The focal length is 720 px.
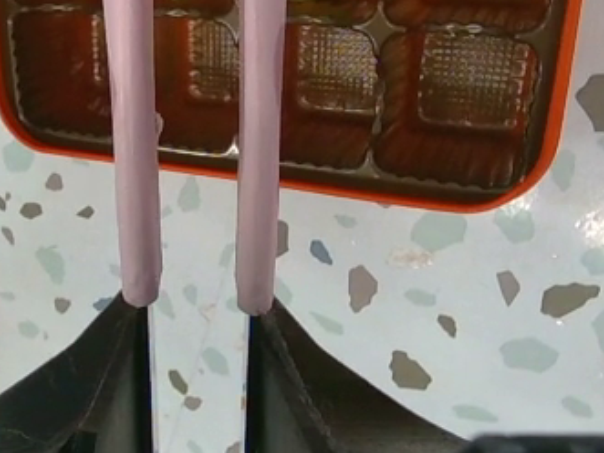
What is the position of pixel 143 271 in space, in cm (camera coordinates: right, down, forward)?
(-2.5, 0.7, 11.1)

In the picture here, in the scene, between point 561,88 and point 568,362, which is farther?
point 568,362

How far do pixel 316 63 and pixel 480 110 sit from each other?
0.06m

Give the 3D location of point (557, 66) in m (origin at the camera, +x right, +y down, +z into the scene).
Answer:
(0.062, -0.039, 0.184)

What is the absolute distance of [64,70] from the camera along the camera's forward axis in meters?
0.27

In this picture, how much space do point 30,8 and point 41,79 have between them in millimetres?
28

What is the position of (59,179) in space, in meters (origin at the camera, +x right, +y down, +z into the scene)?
(-0.112, -0.021, 0.321)

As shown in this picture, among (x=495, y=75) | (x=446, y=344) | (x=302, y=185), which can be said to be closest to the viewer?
(x=302, y=185)

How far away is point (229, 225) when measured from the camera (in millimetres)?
301

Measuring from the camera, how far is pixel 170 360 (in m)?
0.34

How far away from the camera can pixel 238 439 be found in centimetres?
34.6

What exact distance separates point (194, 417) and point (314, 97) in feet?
0.58

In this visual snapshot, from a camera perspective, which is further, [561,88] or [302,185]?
[302,185]

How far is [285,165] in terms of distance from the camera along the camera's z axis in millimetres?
225

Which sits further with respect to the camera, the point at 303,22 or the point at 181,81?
the point at 181,81

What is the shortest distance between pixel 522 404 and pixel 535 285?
2.02 inches

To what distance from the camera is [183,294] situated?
323 millimetres

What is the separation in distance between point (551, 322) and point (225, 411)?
0.15 meters

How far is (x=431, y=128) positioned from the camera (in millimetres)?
248

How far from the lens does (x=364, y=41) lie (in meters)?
0.25

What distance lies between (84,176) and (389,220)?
13.7 cm

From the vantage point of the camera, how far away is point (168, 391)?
0.35 m

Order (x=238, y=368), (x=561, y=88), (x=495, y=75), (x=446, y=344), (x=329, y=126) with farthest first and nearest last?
(x=238, y=368) > (x=446, y=344) > (x=329, y=126) > (x=495, y=75) > (x=561, y=88)
